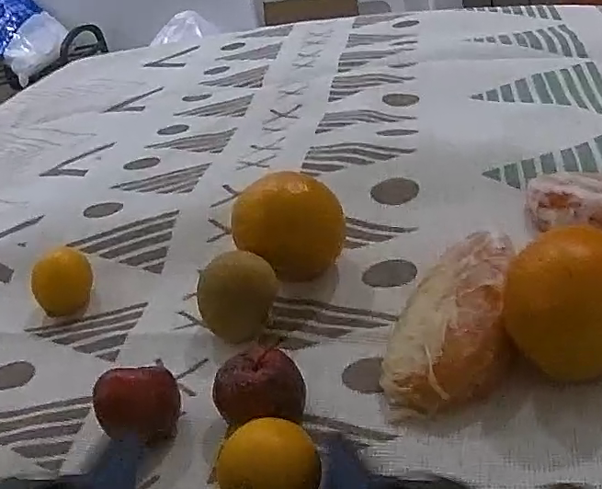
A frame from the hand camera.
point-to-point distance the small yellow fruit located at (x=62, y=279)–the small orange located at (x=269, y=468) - 5.1 inches
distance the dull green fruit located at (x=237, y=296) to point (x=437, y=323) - 2.5 inches
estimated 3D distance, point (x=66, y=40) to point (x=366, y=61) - 61.6 inches
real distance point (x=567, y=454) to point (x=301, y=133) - 8.2 inches
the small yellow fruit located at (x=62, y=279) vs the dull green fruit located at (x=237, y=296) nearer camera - the dull green fruit
